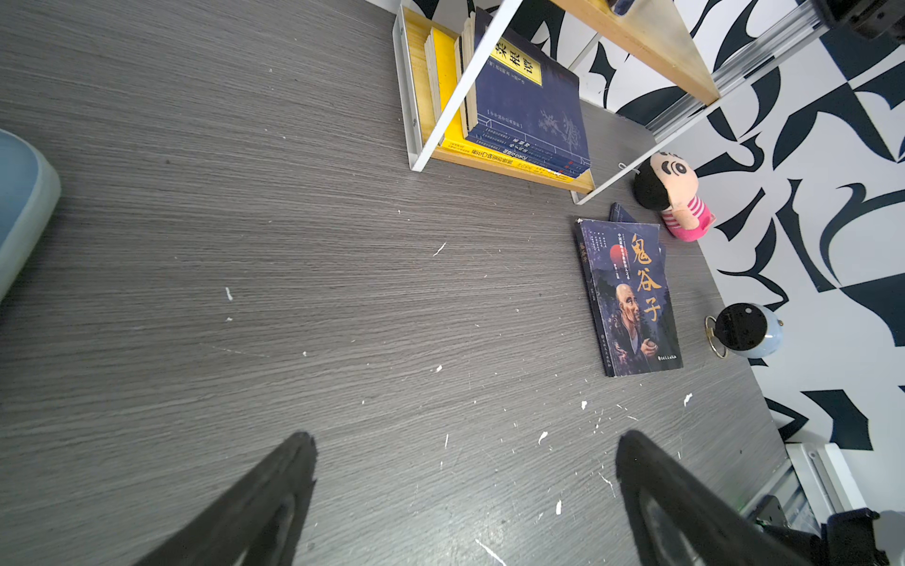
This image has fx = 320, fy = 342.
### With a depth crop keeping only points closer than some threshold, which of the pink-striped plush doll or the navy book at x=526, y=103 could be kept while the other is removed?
the navy book

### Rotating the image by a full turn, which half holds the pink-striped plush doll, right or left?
right

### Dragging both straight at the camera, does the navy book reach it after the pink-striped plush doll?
no

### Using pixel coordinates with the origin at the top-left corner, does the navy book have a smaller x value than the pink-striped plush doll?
yes

